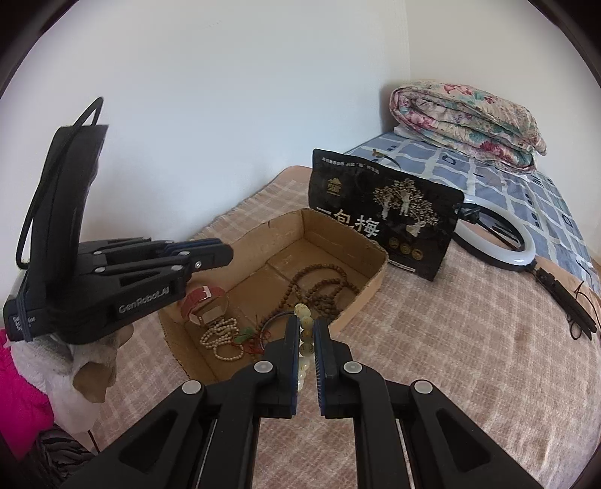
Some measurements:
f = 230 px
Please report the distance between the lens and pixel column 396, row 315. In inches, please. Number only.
11.0
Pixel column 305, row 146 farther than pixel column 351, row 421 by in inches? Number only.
16.3
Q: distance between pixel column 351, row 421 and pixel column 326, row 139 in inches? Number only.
28.7
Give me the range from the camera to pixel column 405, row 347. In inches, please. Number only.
9.7
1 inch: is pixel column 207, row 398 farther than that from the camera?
Yes.
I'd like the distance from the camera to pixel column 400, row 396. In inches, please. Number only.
2.7
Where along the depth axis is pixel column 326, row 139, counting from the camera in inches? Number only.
26.1
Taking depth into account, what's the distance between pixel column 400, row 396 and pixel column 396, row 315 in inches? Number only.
9.1
